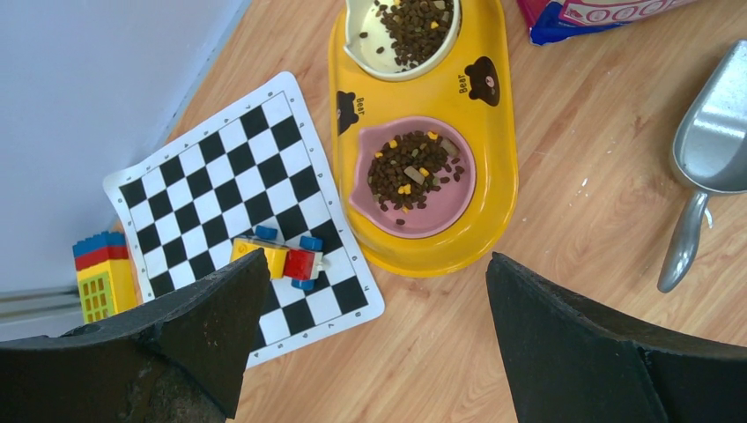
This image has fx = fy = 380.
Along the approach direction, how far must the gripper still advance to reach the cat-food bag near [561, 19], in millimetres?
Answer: I'd say 291 mm.
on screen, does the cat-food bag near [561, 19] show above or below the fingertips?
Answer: The cat-food bag near [561, 19] appears above the fingertips in the photo.
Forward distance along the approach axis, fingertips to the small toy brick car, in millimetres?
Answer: The small toy brick car: 145 mm.
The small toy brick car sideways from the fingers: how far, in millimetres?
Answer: For the small toy brick car: 95 mm to the left.
